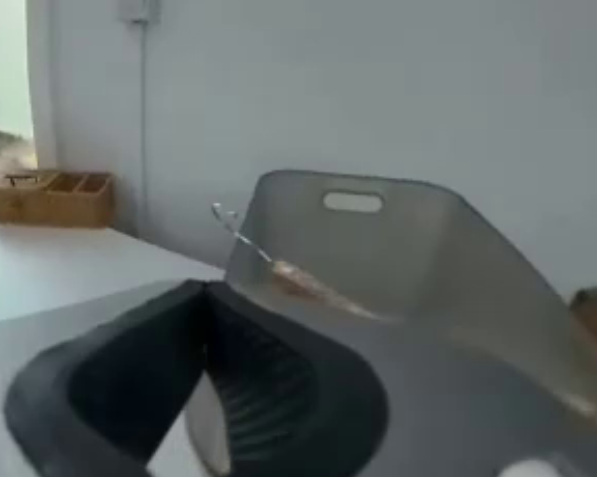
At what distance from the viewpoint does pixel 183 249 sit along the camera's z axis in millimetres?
760

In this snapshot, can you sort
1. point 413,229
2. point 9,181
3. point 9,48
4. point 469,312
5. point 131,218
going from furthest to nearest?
point 9,48, point 131,218, point 9,181, point 413,229, point 469,312

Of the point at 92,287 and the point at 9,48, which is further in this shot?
the point at 9,48

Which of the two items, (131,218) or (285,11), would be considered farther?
(131,218)

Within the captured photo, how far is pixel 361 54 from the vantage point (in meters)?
0.497

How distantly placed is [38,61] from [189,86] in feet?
1.489

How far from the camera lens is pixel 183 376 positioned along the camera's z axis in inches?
4.13

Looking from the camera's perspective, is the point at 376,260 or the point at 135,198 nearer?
the point at 376,260

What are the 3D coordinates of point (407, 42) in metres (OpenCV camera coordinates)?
(0.208, -0.317, 0.480)

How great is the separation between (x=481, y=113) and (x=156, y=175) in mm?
684

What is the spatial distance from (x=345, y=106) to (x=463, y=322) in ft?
1.270

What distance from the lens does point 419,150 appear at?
580 mm

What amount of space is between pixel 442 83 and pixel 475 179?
0.195 m

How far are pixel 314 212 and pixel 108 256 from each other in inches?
16.26

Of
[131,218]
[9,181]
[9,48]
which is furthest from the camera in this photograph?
[9,48]

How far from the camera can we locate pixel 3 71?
0.890 m

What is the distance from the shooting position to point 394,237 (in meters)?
0.471

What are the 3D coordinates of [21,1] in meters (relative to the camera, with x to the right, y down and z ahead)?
(-1.134, -0.928, 0.703)

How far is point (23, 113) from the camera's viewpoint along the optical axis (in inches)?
38.71

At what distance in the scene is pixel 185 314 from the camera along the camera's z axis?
4.06 inches

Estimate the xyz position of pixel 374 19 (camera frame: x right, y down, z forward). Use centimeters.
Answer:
(15.3, -35.7, 46.3)

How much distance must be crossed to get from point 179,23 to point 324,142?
0.378 metres

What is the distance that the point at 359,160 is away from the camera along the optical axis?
600 millimetres
